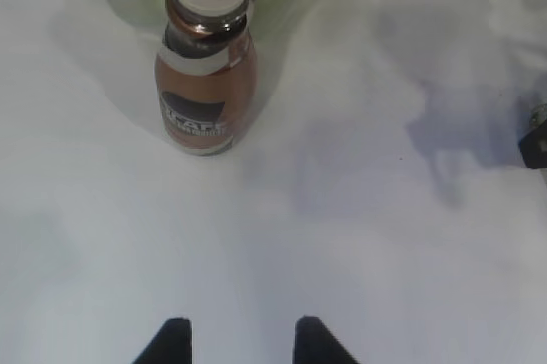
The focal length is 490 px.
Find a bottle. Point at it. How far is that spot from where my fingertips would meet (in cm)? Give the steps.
Where the fingertips would meet: at (243, 353), depth ≈ 12.0 cm
Bottle: at (207, 60), depth ≈ 23.0 cm
Ahead = object depth - fingertip depth = 23.0 - 12.0 = 11.0 cm
Right of the fingertips ≈ -1.5 cm
Down from the fingertips ≈ -10.8 cm
Straight-line distance = √(ahead² + right² + down²) = √(11.0² + (-1.5)² + (-10.8)²) = 15.5 cm
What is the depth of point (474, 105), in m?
0.365
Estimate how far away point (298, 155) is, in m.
0.350
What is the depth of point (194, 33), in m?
0.213
